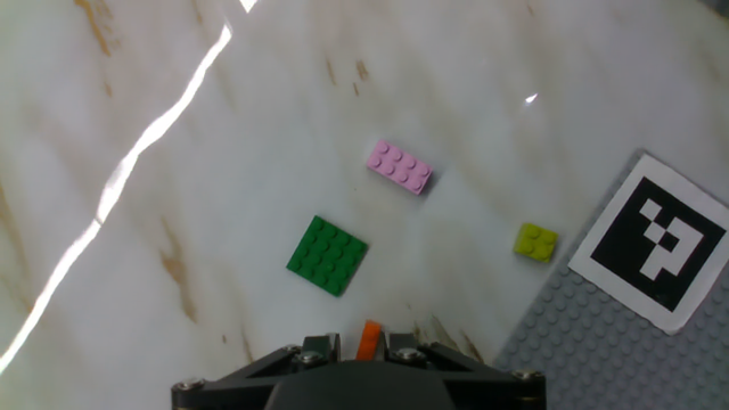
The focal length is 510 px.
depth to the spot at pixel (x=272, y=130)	10.8 inches.
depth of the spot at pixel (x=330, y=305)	10.6 inches.
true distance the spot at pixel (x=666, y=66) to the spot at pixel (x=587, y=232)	3.8 inches.
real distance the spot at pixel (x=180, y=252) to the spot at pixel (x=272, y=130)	3.2 inches.
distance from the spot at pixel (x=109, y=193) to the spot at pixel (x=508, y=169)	8.3 inches.
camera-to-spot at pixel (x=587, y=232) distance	10.5 inches.
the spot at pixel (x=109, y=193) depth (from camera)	10.8 inches.
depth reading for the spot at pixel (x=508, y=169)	10.6 inches.
